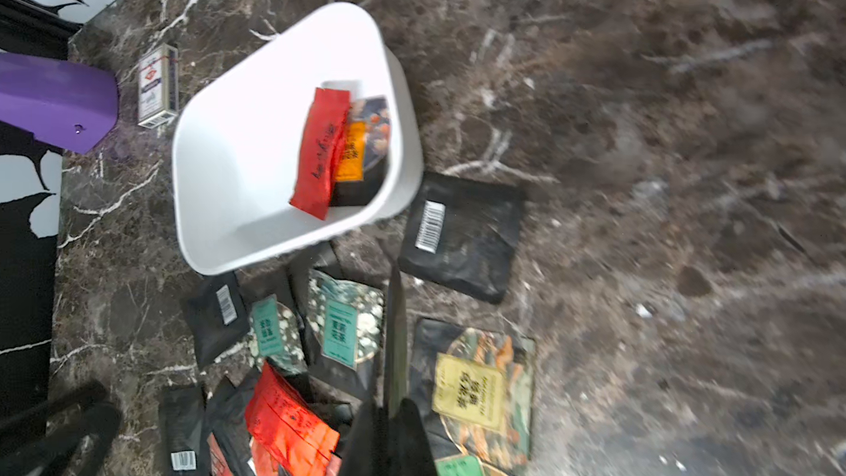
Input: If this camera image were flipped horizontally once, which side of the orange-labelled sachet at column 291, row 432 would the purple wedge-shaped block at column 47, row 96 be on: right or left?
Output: right
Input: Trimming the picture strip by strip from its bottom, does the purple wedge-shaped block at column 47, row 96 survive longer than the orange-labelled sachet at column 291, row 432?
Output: yes
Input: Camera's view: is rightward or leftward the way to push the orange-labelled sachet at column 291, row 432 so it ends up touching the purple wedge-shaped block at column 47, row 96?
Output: leftward
